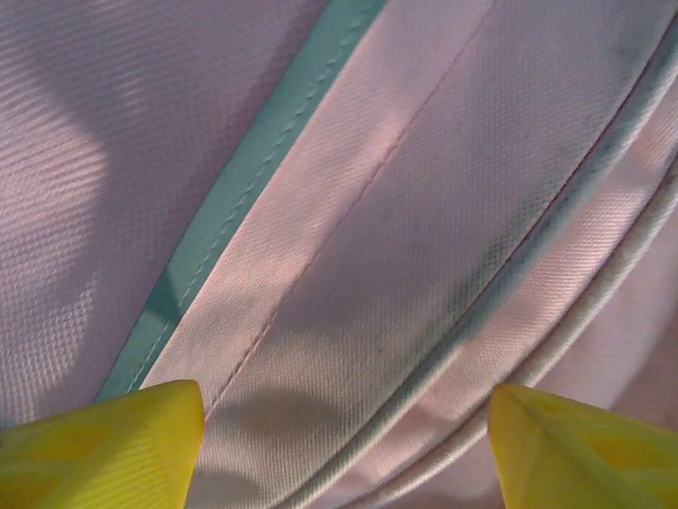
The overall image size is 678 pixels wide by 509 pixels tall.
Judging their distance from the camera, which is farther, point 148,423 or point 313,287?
point 313,287

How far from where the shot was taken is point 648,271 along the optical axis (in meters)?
0.106

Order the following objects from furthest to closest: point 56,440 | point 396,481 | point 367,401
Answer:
point 396,481 > point 367,401 > point 56,440

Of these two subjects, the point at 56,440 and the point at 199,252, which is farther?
the point at 199,252

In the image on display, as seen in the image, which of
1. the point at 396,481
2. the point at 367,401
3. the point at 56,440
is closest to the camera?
the point at 56,440

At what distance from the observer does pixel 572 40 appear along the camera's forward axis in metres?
0.079

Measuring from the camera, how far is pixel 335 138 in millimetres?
86

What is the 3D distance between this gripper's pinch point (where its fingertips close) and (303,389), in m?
0.010

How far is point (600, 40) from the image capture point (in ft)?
0.256

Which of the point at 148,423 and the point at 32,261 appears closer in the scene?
the point at 148,423

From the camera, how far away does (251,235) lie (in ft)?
0.297

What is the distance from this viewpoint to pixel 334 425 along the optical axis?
0.303 ft

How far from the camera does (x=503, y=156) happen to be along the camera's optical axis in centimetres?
8.2

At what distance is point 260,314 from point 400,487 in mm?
65

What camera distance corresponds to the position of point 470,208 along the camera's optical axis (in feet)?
0.275

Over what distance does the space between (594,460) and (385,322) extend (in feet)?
0.139

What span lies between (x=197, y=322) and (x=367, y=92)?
6.4 centimetres

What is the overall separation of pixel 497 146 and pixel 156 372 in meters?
0.094

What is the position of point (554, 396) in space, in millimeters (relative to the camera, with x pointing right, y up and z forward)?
(43, -28, 82)

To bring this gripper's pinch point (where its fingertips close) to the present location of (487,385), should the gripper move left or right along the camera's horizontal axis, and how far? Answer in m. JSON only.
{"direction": "right", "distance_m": 0.037}

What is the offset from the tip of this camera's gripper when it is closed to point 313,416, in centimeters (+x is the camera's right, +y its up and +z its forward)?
(-0.7, -0.3, 0.1)

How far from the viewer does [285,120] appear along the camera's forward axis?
85mm

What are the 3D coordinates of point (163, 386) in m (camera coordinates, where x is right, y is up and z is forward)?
(-0.037, -0.028, 0.085)

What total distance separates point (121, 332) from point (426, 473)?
89mm

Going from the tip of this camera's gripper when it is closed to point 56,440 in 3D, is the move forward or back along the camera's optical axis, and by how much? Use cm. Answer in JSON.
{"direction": "back", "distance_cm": 2.4}

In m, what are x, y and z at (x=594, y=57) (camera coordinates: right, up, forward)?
(0.049, 0.038, 0.078)

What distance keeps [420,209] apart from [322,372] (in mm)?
42
